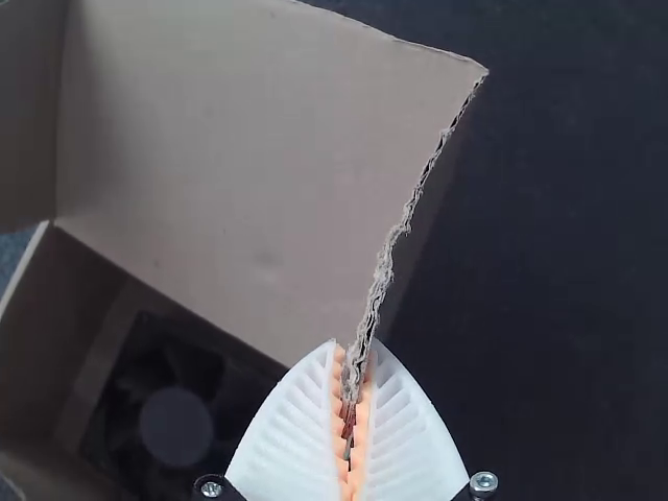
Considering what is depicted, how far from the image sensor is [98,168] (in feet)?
0.71

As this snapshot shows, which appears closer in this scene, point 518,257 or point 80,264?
point 80,264

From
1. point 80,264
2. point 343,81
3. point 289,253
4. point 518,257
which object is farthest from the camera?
point 518,257

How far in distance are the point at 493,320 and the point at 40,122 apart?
0.25 meters

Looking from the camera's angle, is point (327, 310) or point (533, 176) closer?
point (327, 310)

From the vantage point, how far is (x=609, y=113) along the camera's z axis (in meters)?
0.33

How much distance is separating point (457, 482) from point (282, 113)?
0.12 metres

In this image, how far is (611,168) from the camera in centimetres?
32.0

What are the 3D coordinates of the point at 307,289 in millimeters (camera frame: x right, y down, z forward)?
(-12, 9, 202)

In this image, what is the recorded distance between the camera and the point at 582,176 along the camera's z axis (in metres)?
0.32

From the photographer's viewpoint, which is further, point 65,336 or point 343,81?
point 65,336

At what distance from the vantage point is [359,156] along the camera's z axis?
0.575ft

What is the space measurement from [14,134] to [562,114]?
0.31m

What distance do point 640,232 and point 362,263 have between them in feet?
0.69

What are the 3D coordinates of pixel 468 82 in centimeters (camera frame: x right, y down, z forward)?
(3.6, -5.1, 15.4)

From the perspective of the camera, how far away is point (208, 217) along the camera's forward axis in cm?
20.6

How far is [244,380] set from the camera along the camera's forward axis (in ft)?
0.91

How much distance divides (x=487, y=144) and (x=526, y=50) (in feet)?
0.28

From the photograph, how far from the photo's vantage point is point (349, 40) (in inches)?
6.35

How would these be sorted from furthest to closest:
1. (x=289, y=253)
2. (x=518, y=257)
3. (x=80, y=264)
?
(x=518, y=257)
(x=80, y=264)
(x=289, y=253)

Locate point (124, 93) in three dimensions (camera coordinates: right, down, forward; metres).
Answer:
(-0.083, -0.065, 0.197)

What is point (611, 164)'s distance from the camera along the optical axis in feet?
1.05

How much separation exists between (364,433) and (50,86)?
188 mm
